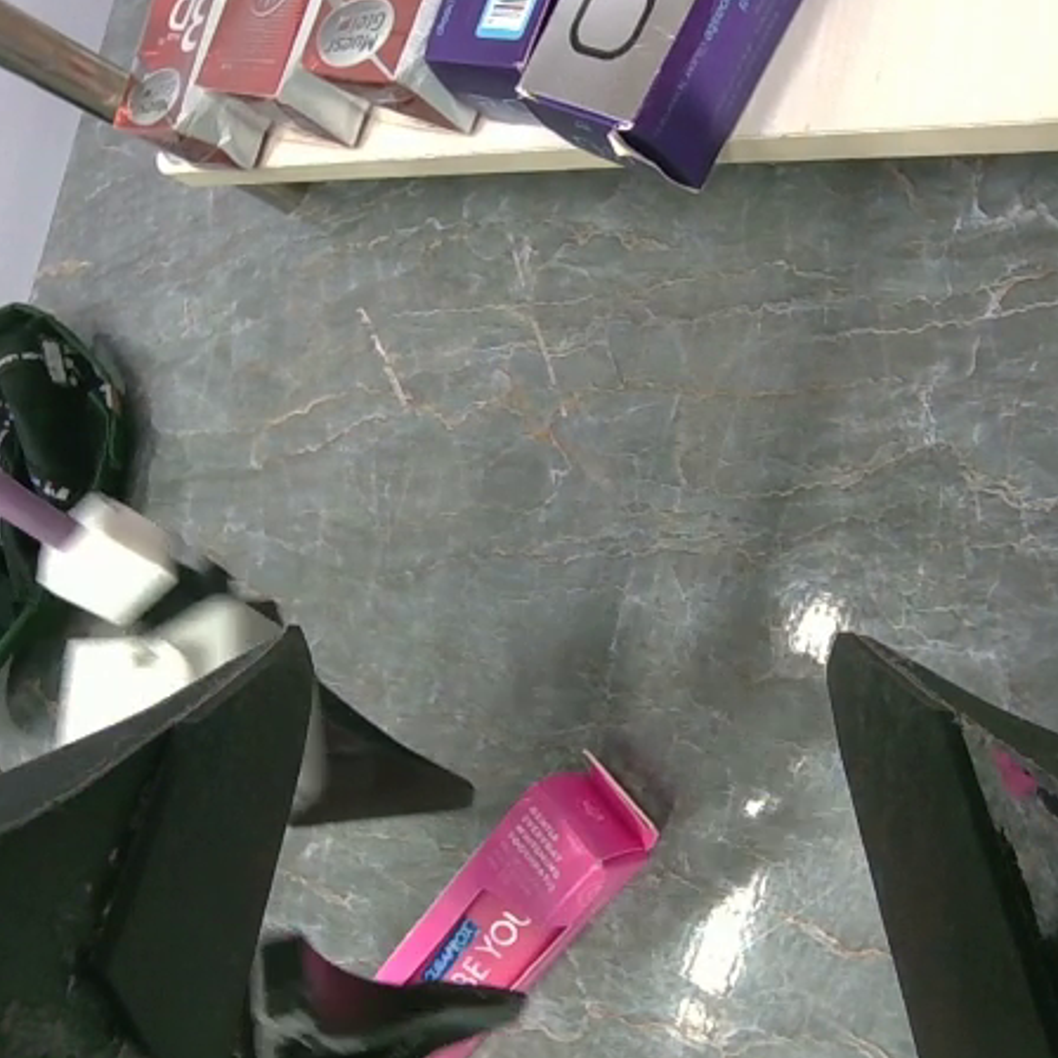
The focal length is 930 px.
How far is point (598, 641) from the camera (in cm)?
35.2
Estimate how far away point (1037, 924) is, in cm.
8.3
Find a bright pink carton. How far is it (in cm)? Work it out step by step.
Location: (572, 844)
Edge pixels: (472, 855), (568, 943)
Size in pixels = √((568 - 472)² + (943 - 855)²) = 130 px
Real size ≈ 4.6 cm
Distance = focal length × real size / size in pixels = 930 × 4.6 / 130 = 32.9 cm
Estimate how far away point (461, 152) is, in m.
0.336
